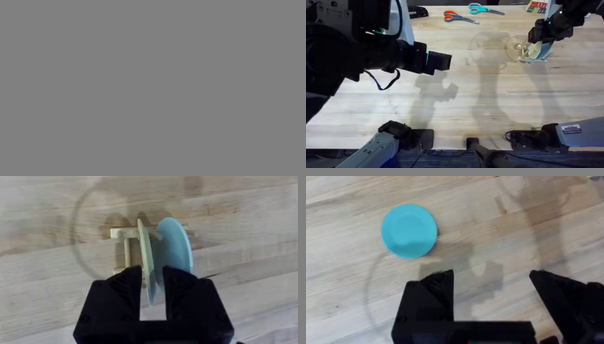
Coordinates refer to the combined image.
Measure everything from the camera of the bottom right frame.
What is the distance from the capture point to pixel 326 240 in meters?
0.344

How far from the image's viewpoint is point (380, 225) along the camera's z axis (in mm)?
359

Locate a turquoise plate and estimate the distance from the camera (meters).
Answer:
(409,231), 0.363 meters

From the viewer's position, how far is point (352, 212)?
35.1cm

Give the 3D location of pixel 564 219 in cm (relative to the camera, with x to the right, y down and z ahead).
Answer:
(27.5, -10.5, 42.2)

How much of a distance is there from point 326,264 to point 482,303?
344mm

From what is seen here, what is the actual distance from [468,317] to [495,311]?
0.216ft

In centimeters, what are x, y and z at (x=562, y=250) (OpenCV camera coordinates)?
(27.2, -2.9, 42.2)

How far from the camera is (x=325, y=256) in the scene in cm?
34.4

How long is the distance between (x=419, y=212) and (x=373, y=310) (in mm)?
228

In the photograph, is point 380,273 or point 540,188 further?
point 540,188

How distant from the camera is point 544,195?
1.358 ft

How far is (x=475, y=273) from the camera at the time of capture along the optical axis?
0.390 m

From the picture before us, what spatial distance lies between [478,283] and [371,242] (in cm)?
24.9

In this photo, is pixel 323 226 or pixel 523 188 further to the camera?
pixel 523 188

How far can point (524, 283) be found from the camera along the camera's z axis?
1.338ft

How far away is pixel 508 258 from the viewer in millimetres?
401
